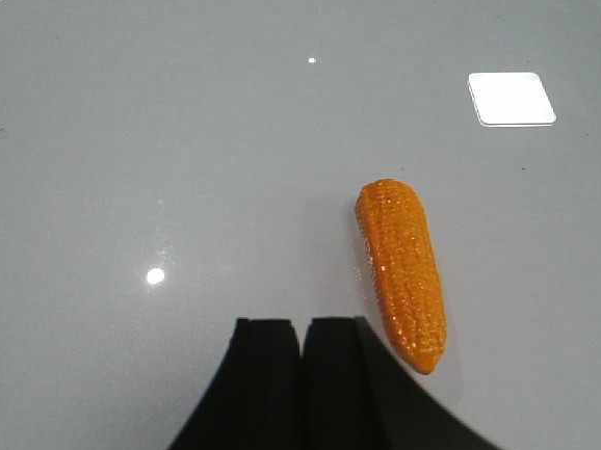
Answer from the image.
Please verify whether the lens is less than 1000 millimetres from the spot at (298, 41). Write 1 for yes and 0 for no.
1

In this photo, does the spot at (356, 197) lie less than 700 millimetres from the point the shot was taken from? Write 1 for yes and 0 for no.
1

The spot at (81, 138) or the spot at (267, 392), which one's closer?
the spot at (267, 392)

